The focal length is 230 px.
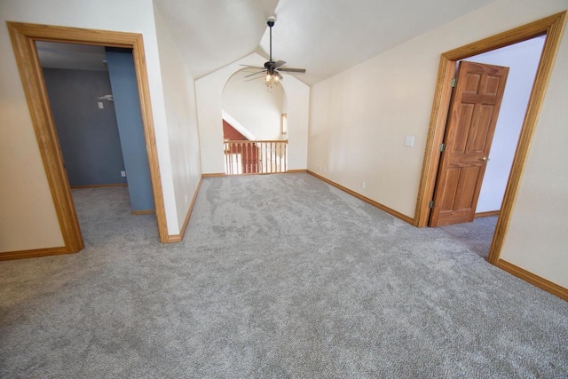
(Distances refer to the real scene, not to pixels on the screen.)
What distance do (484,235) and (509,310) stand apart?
1.51 meters

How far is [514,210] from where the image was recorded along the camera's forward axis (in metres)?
2.13

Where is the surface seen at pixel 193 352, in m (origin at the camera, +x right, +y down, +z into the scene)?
(-0.54, 0.98, 1.38)

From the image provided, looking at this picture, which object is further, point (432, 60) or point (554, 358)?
point (432, 60)

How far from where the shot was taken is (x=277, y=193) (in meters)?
4.67

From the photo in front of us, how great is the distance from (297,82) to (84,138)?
197 inches

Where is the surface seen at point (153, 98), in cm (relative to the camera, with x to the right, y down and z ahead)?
(-129, -90, 228)

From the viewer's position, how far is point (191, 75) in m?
4.80

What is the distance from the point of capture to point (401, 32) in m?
2.93

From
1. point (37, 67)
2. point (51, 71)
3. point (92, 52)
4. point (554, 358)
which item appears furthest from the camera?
point (51, 71)

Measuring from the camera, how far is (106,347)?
4.59 feet

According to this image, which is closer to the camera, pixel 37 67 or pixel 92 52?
pixel 37 67

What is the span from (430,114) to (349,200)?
6.19ft

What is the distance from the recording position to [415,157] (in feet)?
10.3

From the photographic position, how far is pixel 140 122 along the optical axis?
3189 millimetres

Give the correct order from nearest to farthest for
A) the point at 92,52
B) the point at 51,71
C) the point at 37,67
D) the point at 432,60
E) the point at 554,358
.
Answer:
the point at 554,358, the point at 37,67, the point at 432,60, the point at 92,52, the point at 51,71

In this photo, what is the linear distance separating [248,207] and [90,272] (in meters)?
2.16

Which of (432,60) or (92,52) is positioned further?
(92,52)

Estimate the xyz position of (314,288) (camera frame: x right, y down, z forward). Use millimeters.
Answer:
(258, 831, 1944)

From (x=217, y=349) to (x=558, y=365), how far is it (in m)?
1.99

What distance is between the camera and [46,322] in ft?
5.14

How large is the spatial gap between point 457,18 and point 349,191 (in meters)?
2.92

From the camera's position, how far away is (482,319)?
164cm
